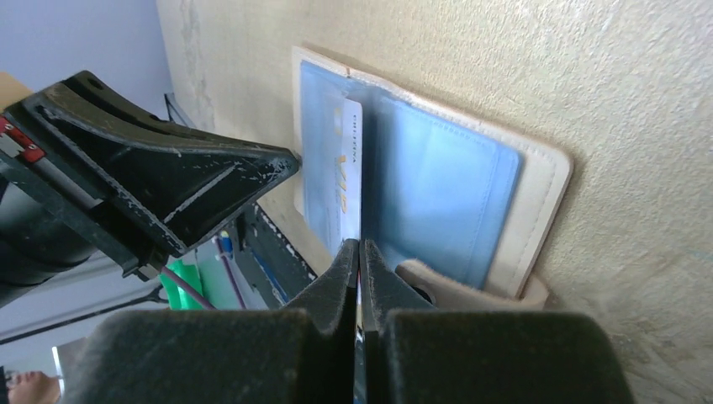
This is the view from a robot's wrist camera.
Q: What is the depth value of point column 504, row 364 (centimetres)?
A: 3.1
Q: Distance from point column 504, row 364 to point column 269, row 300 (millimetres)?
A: 367
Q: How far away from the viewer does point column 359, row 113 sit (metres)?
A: 0.153
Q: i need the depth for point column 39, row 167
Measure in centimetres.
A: 15.9
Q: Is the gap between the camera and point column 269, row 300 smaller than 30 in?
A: Yes.
